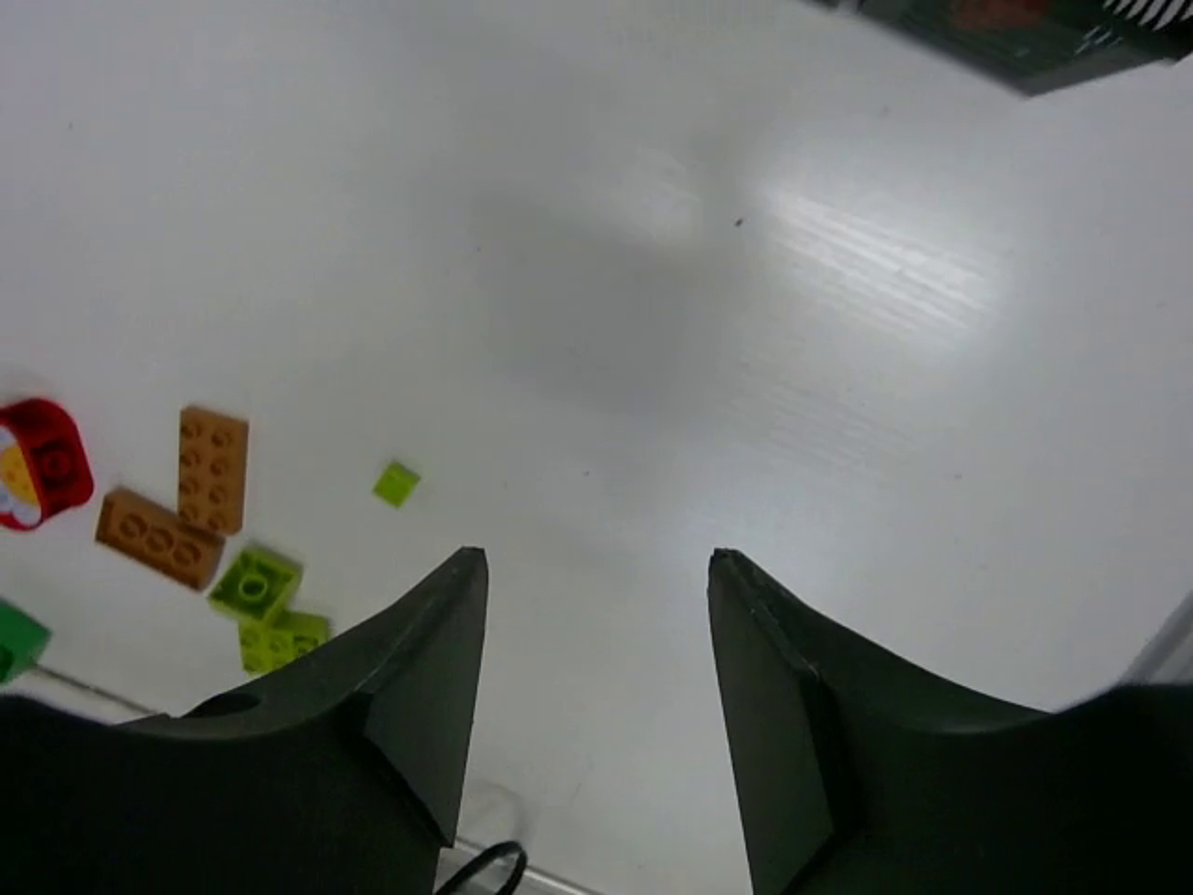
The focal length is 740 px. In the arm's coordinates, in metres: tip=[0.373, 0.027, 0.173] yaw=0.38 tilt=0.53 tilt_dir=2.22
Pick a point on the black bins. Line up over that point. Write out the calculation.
Black bins: at (1042, 38)
Spot straight below the gripper: (665, 360)
Error right in the image ≈ 0.111 m
Error up in the image ≈ 0.114 m
Image right, in the arm's axes = (cos(yaw), sin(yaw)) = (cos(0.38), sin(0.38)) = (0.929, 0.371)
Image up, in the arm's axes = (-sin(yaw), cos(yaw)) = (-0.371, 0.929)
Move = error right · image right + error up · image up = 0.111 · (0.929, 0.371) + 0.114 · (-0.371, 0.929) = (0.061, 0.147) m
Goal = tip + move = (0.373, 0.027) + (0.061, 0.147) = (0.434, 0.174) m
Distance to move = √(0.061² + 0.147²) = 0.159 m
Already lined up (within 0.02 m)? 0.159 ≥ 0.02, so no
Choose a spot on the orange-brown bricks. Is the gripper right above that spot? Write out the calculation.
Orange-brown bricks: at (211, 467)
Spot straight below the gripper: (665, 360)
Error right in the image ≈ -0.226 m
Error up in the image ≈ -0.059 m
Image right, in the arm's axes = (cos(yaw), sin(yaw)) = (cos(0.38), sin(0.38)) = (0.929, 0.371)
Image up, in the arm's axes = (-sin(yaw), cos(yaw)) = (-0.371, 0.929)
Move = error right · image right + error up · image up = -0.226 · (0.929, 0.371) + (-0.059) · (-0.371, 0.929) = (-0.188, -0.139) m
Goal = tip + move = (0.373, 0.027) + (-0.188, -0.139) = (0.185, -0.112) m
Distance to move = √((-0.188)² + (-0.139)²) = 0.234 m
Lined up (within 0.02 m)? 0.234 ≥ 0.02, so no
